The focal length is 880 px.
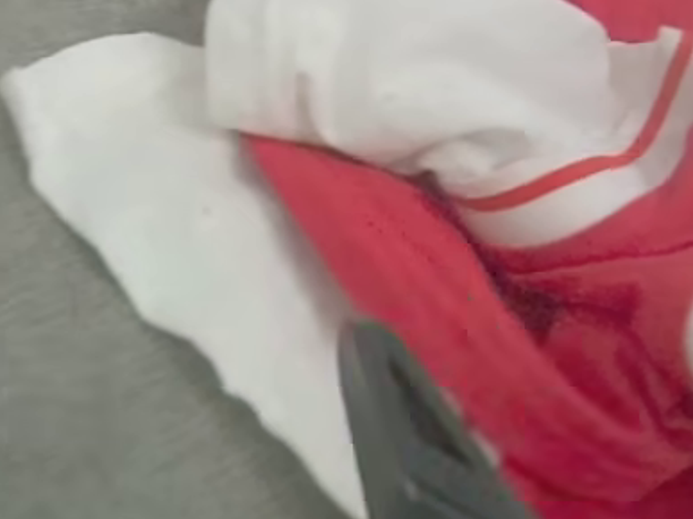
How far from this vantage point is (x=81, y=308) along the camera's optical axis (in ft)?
0.550

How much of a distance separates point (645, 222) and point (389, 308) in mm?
56

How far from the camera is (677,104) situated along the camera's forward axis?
0.215 metres

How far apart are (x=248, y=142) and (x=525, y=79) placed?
0.063m

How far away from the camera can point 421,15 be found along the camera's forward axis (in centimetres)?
19.8

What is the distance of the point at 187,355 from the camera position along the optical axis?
172mm

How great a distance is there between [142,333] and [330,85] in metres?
0.068

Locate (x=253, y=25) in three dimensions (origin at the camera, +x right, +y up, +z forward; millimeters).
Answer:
(-20, 52, 192)

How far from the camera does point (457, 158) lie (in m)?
0.196

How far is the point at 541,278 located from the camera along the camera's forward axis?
194mm

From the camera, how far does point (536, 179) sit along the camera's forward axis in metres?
0.194

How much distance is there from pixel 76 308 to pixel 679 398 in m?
0.117

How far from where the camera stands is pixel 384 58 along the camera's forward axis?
19.3cm

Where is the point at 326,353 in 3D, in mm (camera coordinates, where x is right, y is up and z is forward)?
(-4, -19, 182)

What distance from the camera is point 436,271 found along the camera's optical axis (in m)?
0.187

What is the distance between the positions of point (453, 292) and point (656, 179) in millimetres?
52

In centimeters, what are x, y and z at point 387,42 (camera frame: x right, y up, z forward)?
(0.9, 4.8, 19.4)

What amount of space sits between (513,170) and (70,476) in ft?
0.363
